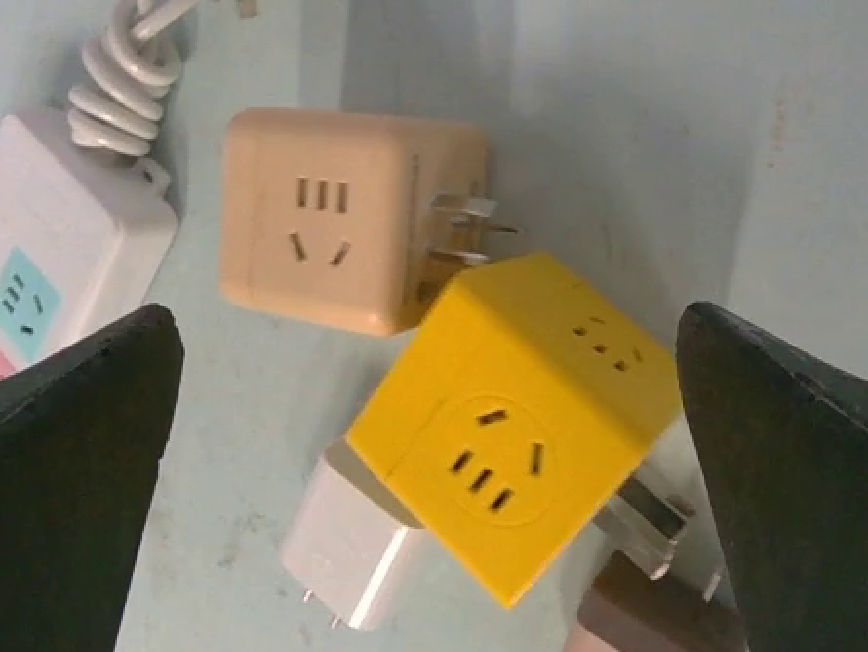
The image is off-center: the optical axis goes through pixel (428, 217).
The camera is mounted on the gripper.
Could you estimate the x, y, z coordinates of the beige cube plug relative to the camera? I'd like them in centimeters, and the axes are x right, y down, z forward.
(-1.8, 0.1, 21.2)
